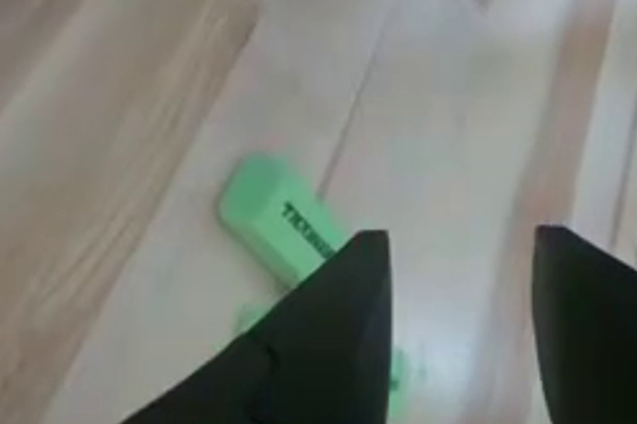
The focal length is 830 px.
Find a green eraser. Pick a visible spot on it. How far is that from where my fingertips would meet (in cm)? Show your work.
Where the fingertips would meet: at (471, 258), depth ~ 11.0 cm
Green eraser: at (277, 220), depth ~ 23.2 cm
Ahead = object depth - fingertip depth = 23.2 - 11.0 = 12.2 cm
Right of the fingertips ~ -4.3 cm
Down from the fingertips ~ 1.1 cm
Total distance = sqrt(ahead**2 + right**2 + down**2) = sqrt(12.2**2 + (-4.3)**2 + 1.1**2) = 13.0 cm
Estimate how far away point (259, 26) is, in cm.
24.3
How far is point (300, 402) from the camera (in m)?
0.062
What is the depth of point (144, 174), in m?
0.205
